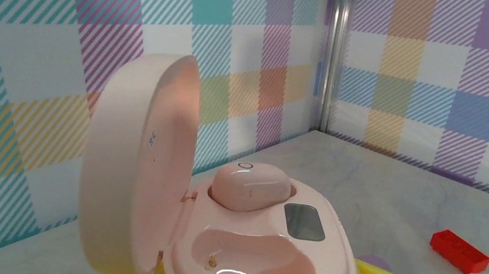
Query: Would a left-to-right scan of this photo reach the small pale pink plastic earbud located at (x=244, y=187) before the lid located at (x=137, y=161)?
Result: No
Query: If this image were mirrored top-to-bottom, would the lid located at (x=137, y=161) then be to the right or left of the small pale pink plastic earbud located at (x=244, y=187)?
Result: Left
Query: Starting at the camera, which would the arm touch after the shorter straight move, the lid located at (x=137, y=161) or the small pale pink plastic earbud located at (x=244, y=187)?
Result: The lid
